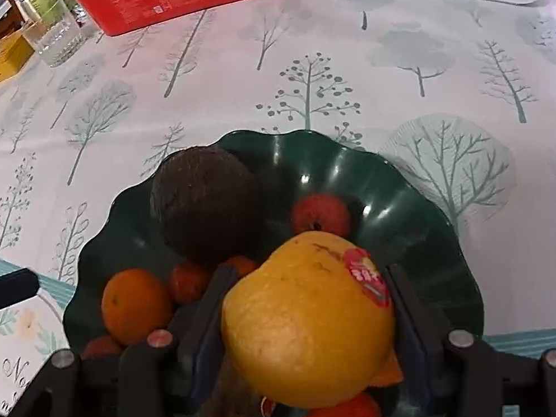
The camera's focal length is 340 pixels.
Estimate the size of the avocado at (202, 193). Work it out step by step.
Actual size ≈ 6.3 cm
Edges: (181, 150), (233, 255)
Apparent size = √((233 − 181)² + (255 − 150)²) = 117 px
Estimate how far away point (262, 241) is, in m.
0.194
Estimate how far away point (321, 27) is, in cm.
30.0
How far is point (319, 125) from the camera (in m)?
0.241
